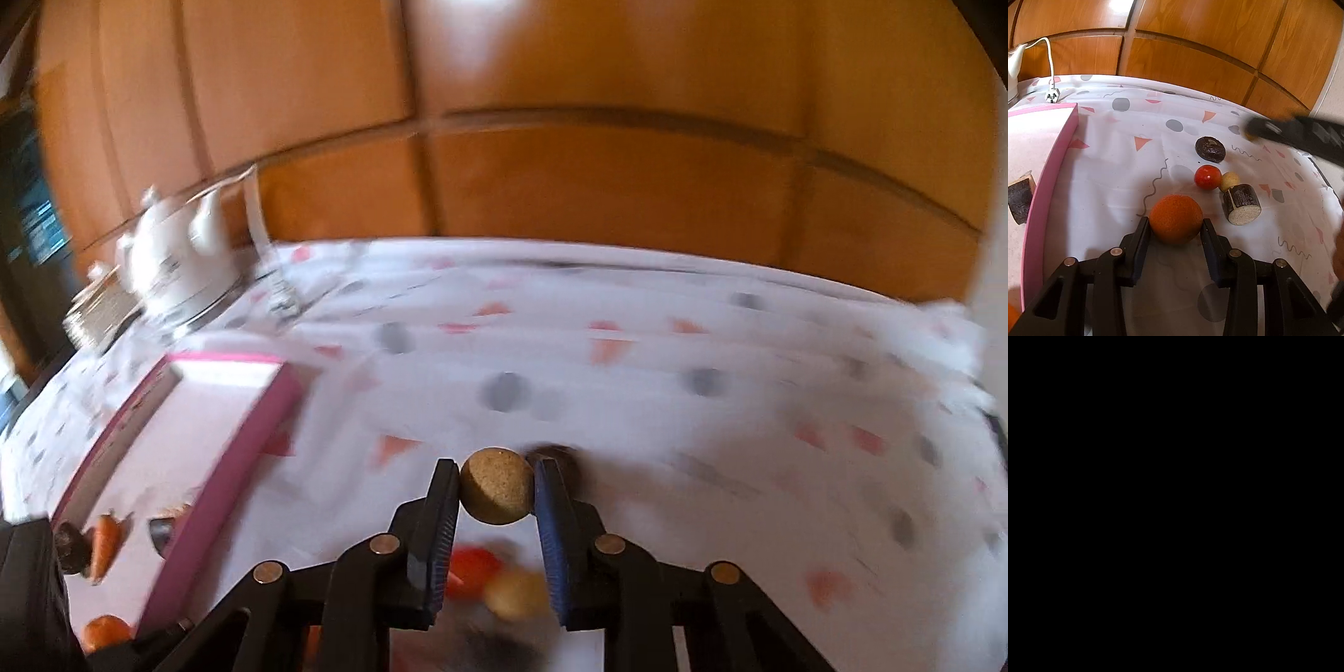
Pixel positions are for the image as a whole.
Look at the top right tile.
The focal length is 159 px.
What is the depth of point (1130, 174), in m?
0.153
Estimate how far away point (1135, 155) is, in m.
0.176
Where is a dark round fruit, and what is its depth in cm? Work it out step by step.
Pixel: (1210, 149)
Edges: (1195, 143), (1225, 155)
Apparent size = sqrt((1225 - 1195)^2 + (155 - 143)^2) = 32 px
True size ≈ 4.5 cm
Depth = focal length * true size / apparent size = 159 * 4.5 / 32 = 22.4 cm
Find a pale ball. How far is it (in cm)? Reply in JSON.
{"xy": [1229, 181], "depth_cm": 16.6}
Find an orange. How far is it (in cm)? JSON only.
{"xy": [1175, 219], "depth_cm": 10.3}
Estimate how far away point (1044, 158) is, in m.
0.125
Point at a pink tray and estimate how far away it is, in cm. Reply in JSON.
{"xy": [1054, 160], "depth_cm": 10.6}
